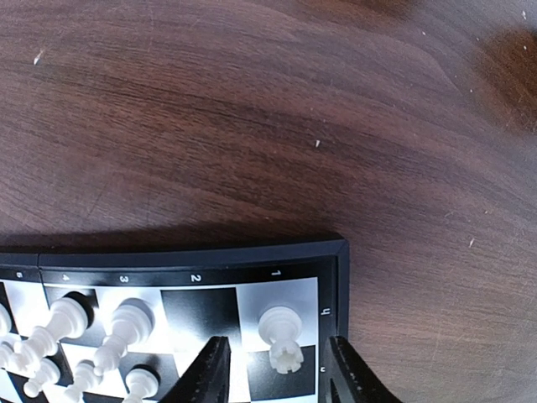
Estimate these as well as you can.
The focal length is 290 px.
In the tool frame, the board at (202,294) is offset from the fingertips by 0.030 meters to the left, 0.009 meters up and 0.021 meters forward.
